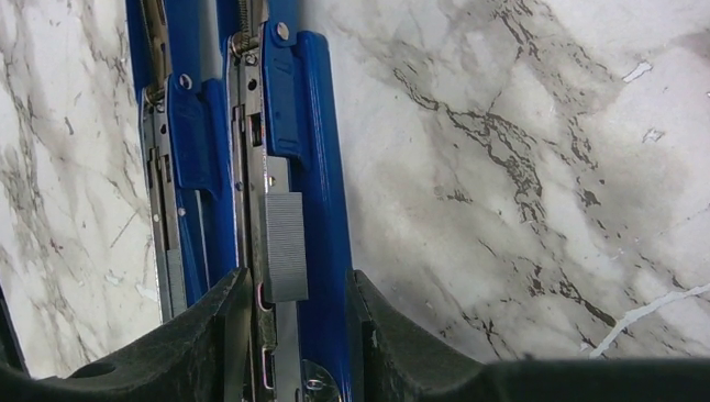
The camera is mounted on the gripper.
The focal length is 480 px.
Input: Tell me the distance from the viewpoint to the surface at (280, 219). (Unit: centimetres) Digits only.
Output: 15.2
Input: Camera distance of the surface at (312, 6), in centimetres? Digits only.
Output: 18.0
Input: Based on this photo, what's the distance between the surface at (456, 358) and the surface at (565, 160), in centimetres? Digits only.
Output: 8.2
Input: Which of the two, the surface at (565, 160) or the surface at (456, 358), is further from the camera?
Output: surface at (565, 160)
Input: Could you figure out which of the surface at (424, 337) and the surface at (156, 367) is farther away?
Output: surface at (424, 337)
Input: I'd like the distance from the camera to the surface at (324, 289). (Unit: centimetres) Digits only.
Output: 16.2
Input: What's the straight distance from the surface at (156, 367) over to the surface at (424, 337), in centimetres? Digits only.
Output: 4.8
